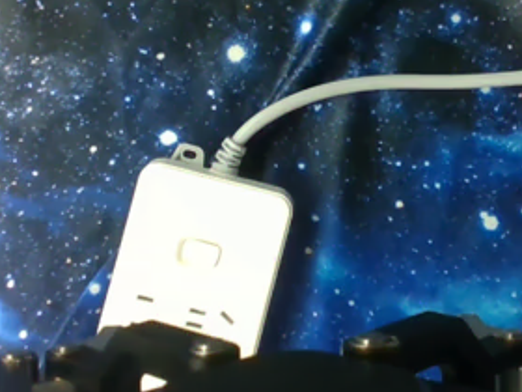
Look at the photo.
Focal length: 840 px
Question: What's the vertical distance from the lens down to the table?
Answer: 41.8 cm.

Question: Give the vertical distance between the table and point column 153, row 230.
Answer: 2.6 cm.

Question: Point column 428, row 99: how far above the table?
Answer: 0.0 cm.

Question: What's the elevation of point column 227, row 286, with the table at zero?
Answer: 2.6 cm.

